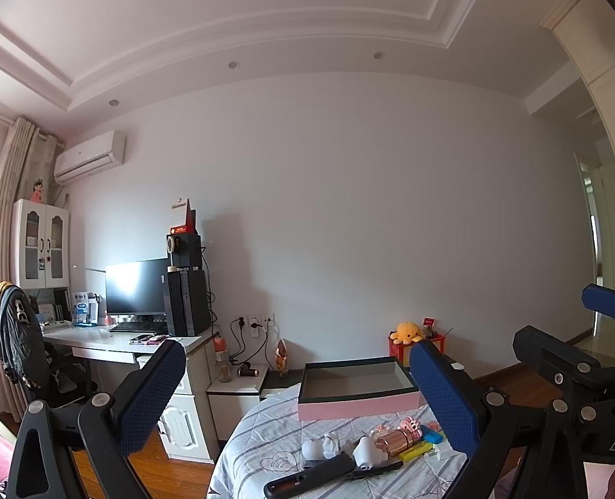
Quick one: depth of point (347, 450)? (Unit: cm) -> 39.0 cm
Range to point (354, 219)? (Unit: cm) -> 175.3 cm
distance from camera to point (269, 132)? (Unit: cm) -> 181.2 cm
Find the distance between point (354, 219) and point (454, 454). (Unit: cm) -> 154.1 cm
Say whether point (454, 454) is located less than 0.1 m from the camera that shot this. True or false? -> false
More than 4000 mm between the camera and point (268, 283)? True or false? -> false
